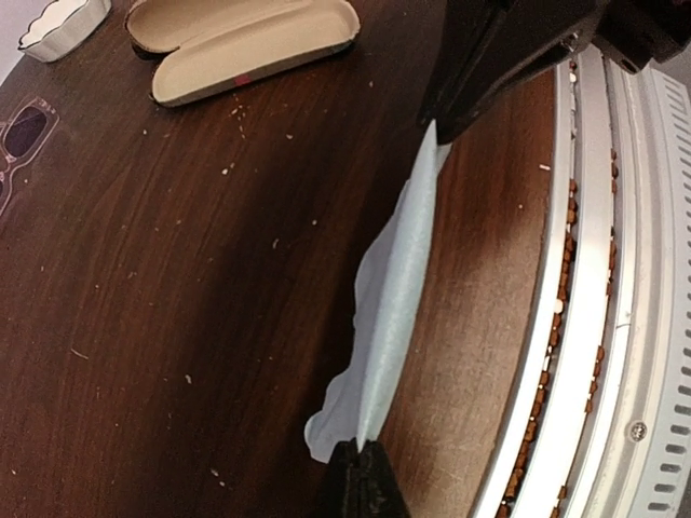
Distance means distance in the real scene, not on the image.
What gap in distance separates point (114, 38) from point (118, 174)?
217mm

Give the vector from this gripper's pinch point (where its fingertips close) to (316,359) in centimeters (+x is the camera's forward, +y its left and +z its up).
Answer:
(7.5, 1.9, 1.0)

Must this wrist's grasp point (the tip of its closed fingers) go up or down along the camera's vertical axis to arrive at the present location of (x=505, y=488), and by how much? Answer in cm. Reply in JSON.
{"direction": "down", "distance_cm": 5.2}

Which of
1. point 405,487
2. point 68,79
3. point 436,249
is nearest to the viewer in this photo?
point 405,487

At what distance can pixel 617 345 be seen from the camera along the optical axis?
6.03 inches

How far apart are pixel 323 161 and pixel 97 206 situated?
0.166 metres

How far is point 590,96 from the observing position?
0.199 m

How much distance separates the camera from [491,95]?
0.107m

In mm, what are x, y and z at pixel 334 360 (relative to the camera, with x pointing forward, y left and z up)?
(167, 10, -43)

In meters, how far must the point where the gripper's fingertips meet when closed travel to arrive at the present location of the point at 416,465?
0.073

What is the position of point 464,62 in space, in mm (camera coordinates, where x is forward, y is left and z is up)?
(96, -34, 64)

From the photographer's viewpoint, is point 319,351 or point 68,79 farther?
point 68,79

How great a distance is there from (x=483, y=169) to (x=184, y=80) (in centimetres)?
21.4

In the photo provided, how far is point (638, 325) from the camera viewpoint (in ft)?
0.502

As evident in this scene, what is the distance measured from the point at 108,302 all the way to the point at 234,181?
11.0 cm

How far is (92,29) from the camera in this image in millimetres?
292

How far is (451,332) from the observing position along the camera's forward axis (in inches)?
6.53

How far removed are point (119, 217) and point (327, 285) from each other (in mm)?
152

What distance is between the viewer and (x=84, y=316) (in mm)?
188

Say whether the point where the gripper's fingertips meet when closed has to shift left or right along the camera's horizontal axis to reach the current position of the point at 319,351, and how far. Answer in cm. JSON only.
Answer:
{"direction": "left", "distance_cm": 1.8}

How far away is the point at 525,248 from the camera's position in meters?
0.174

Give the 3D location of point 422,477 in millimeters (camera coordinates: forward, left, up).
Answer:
(148, -31, -96)

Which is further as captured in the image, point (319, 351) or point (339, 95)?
point (339, 95)

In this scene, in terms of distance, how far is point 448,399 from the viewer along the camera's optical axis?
0.157m

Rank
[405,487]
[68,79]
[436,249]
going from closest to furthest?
[405,487] → [436,249] → [68,79]

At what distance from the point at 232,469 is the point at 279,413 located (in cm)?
4.0
